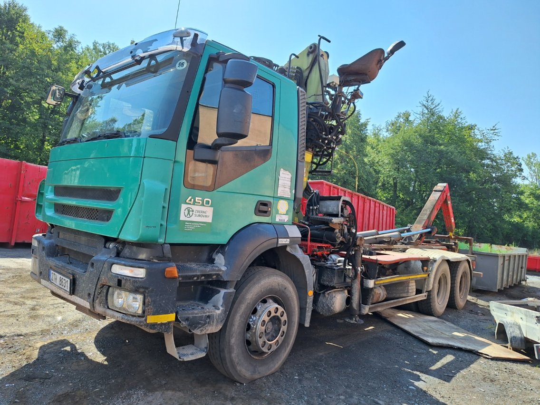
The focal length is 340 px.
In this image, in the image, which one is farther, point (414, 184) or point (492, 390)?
point (414, 184)

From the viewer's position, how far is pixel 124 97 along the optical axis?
3186 mm

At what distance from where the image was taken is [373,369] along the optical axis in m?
3.90

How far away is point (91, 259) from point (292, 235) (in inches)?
74.8

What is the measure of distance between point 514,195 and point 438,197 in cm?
2685

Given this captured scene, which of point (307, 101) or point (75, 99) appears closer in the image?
point (75, 99)

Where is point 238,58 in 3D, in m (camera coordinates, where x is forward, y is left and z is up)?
(2.97, 0.27, 1.25)

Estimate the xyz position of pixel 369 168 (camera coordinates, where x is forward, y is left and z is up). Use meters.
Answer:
(29.48, -8.57, 2.88)

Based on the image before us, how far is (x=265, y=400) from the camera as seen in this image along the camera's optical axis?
9.88 feet

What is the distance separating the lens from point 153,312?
96.9 inches

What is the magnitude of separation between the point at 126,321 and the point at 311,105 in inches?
156

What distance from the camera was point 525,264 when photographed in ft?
38.4

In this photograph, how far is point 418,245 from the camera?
7344mm

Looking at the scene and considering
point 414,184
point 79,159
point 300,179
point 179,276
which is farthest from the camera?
point 414,184

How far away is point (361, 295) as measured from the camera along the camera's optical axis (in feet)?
16.1

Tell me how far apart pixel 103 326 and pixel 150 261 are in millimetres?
2468

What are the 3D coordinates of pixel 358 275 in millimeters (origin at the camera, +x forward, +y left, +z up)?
(4742, -1227, -1017)

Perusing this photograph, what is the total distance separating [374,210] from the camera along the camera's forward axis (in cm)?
913

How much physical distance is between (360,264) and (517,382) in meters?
2.15

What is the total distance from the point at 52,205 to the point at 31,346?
152cm

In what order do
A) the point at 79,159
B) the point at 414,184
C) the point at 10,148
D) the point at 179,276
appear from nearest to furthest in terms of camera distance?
1. the point at 179,276
2. the point at 79,159
3. the point at 10,148
4. the point at 414,184

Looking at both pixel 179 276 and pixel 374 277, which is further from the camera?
pixel 374 277

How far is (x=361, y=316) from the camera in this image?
241 inches
